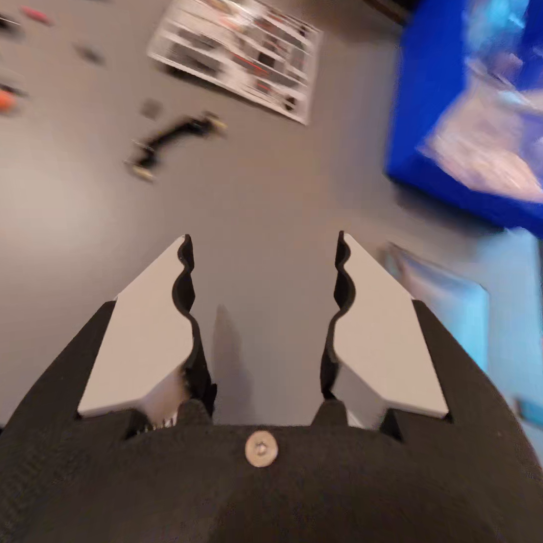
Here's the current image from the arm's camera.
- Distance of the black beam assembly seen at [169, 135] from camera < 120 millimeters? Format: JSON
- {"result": false}
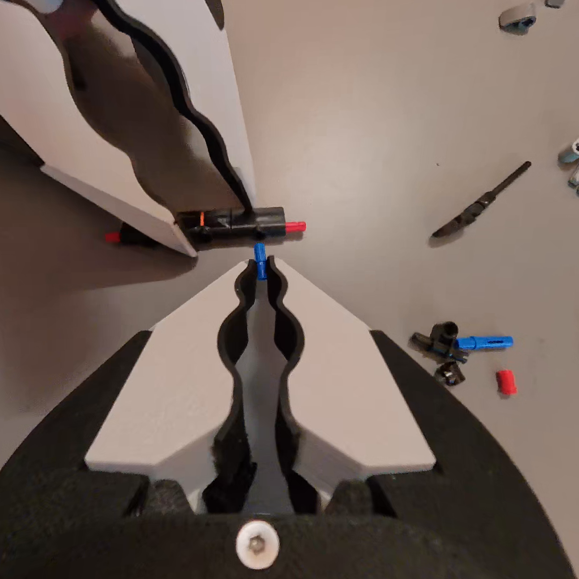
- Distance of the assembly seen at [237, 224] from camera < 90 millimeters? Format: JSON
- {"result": false}
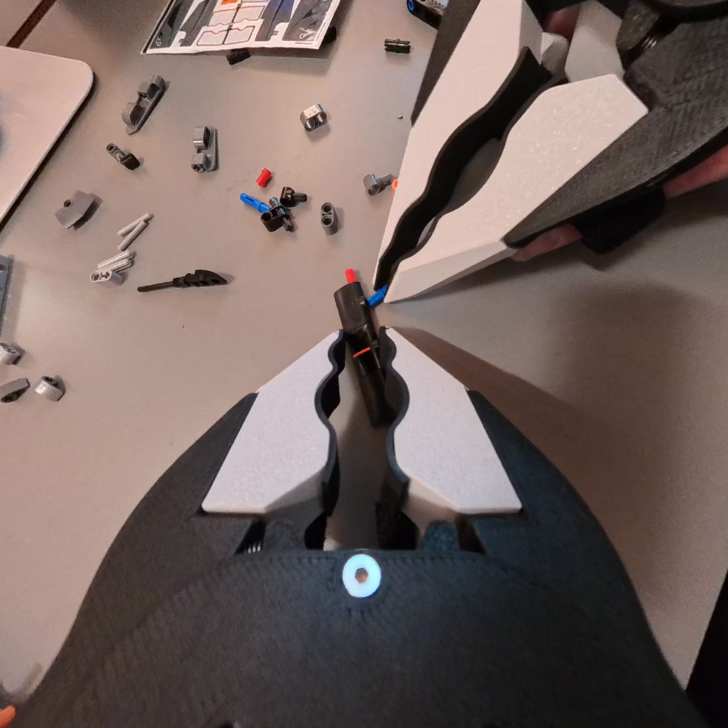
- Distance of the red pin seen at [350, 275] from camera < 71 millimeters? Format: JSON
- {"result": false}
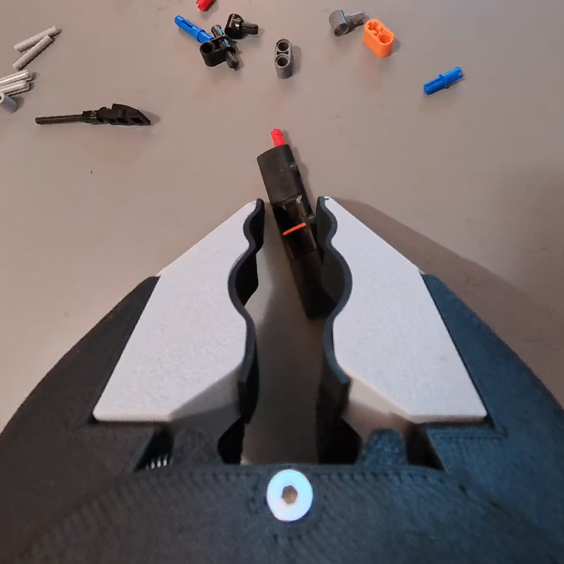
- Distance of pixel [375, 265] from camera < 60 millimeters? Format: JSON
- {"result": false}
